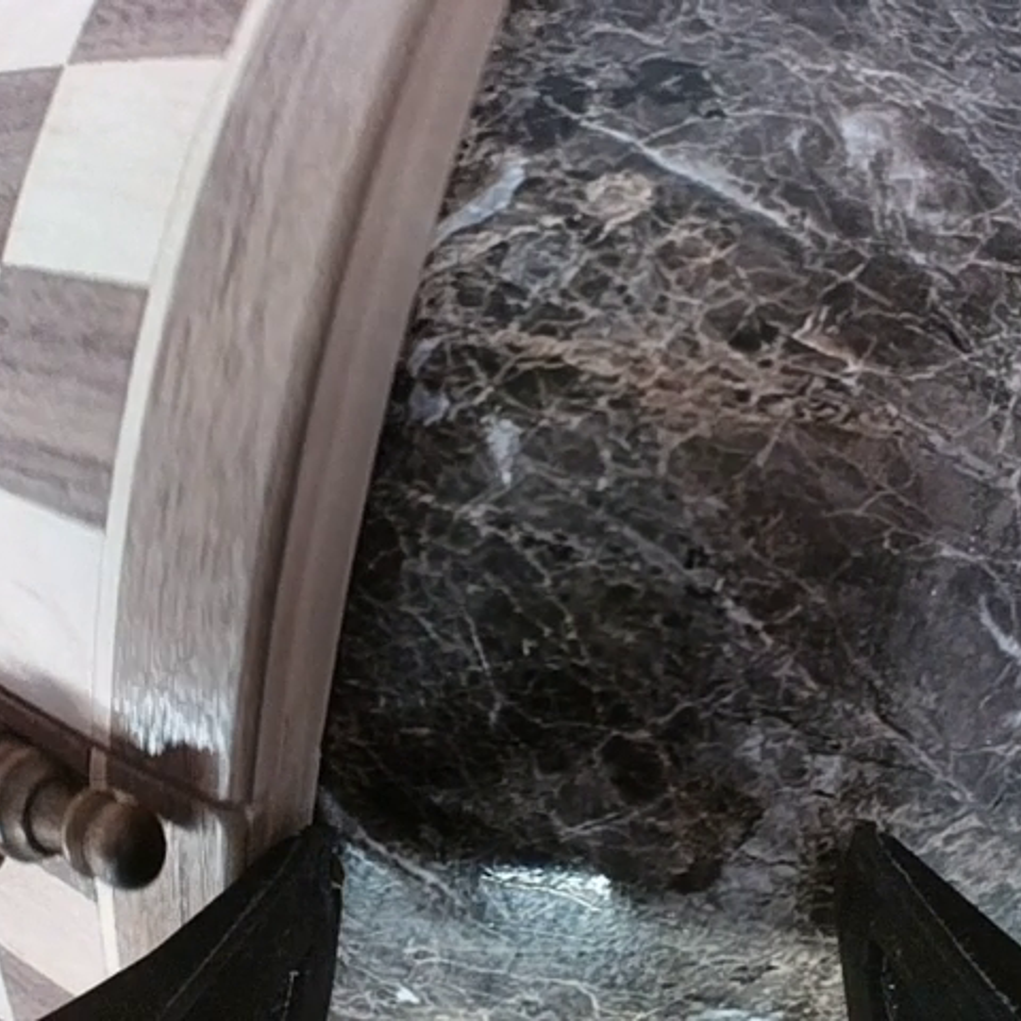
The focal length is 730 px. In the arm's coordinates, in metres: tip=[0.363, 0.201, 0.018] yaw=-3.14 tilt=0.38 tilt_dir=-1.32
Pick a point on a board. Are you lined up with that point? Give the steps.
Board: pixel (181, 196)
Going straight down, the gripper lands at: (589, 861)
Offset right in the picture: about -0.049 m
Offset up in the picture: about 0.092 m
Picture right, in the arm's axes = (cos(yaw), sin(yaw)) = (cos(-3.14), sin(-3.14)) = (-1.000, -0.002)
Picture up, in the arm's axes = (-sin(yaw), cos(yaw)) = (0.002, -1.000)
Move = offset right * picture right + offset up * picture up = -0.049 * (-1.000, -0.002) + 0.092 * (0.002, -1.000) = (0.049, -0.092) m
Goal = tip + move = (0.363, 0.201) + (0.049, -0.092) = (0.412, 0.109) m
Length of the move = sqrt(0.049^2 + (-0.092)^2) = 0.104 m
Lined up (within 0.02 m)? 0.104 >= 0.02, so no
